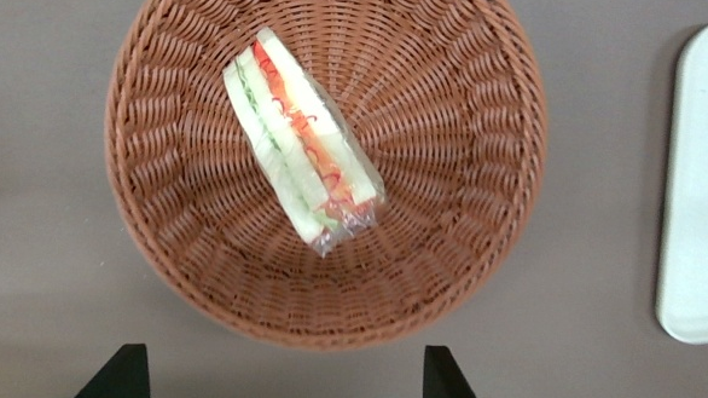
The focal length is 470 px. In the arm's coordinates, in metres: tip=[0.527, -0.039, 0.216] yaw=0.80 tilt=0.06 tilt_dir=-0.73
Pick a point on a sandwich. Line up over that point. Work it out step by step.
Sandwich: pixel (300, 144)
Spot straight below the gripper: (307, 206)
Offset right in the picture ≈ 0.000 m
Offset up in the picture ≈ 0.060 m
Picture right, in the arm's axes = (cos(yaw), sin(yaw)) = (cos(0.80), sin(0.80)) = (0.697, 0.717)
Picture up, in the arm's axes = (-sin(yaw), cos(yaw)) = (-0.717, 0.697)
Move = offset right × picture right + offset up × picture up = 0.000 × (0.697, 0.717) + 0.060 × (-0.717, 0.697) = (-0.043, 0.042) m
New position = tip + move = (0.527, -0.039) + (-0.043, 0.042) = (0.484, 0.003) m
Length of the move = √((-0.043)² + 0.042²) = 0.060 m
Lined up before the move (within 0.02 m)? 0.060 ≥ 0.02, so no
